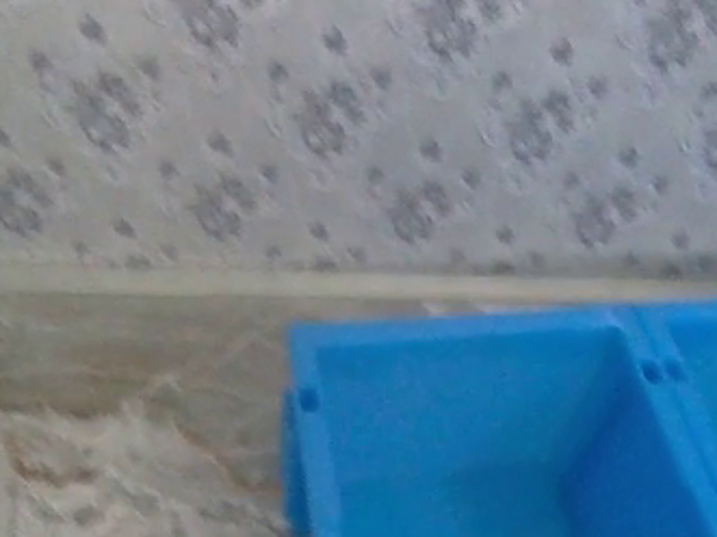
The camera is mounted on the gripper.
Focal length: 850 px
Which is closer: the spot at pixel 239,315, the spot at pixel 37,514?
the spot at pixel 37,514
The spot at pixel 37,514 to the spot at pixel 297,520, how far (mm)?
126 millimeters
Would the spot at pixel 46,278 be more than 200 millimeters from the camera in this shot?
yes
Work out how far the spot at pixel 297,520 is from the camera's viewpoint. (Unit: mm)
383 millimeters
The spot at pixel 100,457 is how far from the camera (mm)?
419 millimeters
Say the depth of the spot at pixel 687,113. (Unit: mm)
476 millimeters
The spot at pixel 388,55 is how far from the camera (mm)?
437 millimeters
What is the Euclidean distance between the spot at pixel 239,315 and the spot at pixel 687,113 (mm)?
275 millimeters
